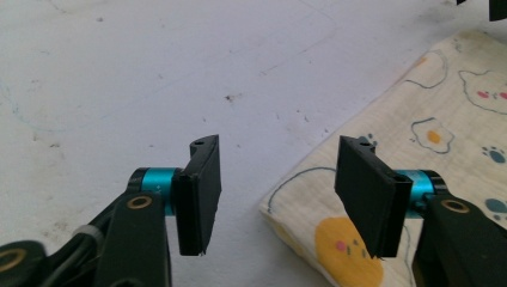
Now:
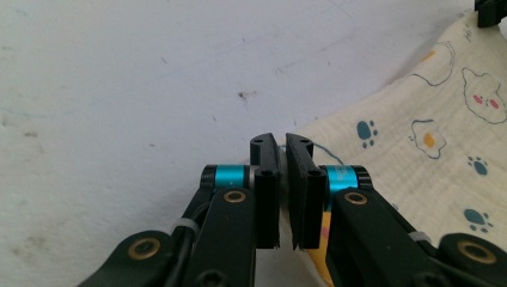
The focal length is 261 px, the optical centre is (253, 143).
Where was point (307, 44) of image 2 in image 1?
[289, 48]
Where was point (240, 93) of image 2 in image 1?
[227, 97]
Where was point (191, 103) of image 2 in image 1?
[184, 109]
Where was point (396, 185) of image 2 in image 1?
hidden
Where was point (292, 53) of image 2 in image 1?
[275, 57]
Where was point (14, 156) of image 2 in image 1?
[43, 162]
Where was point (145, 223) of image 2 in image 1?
hidden
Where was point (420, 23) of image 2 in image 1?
[402, 15]
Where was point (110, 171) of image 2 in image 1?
[117, 169]
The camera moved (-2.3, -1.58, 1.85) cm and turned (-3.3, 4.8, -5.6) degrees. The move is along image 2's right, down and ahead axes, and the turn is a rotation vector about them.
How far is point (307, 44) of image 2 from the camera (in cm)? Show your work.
Match in image 1: (289, 48)
Lens distortion: small
Corrected for the turn = (289, 48) rotated by (3.3, -4.8, 5.6) degrees = (277, 35)
Shift in x = 277 - 307 = -30 px
Pixels from centre = 277 - 253 = 24 px
Depth = (focal length · move right - pixels from centre · move ahead) / shift = (261 · (-2.3) - 24 · 1.85) / (-30) = (-600.3 - 44.4) / (-30) = -644.7 / (-30) = 21.5 cm
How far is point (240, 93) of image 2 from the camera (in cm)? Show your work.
Match in image 1: (227, 97)
Lens distortion: small
Corrected for the turn = (227, 97) rotated by (3.3, -4.8, 5.6) degrees = (210, 77)
Shift in x = 210 - 240 = -30 px
Pixels from centre = 210 - 253 = -43 px
Depth = (focal length · move right - pixels from centre · move ahead) / shift = (261 · (-2.3) - (-43) · 1.85) / (-30) = (-600.3 - (-79.55)) / (-30) = -520.75 / (-30) = 17.4 cm
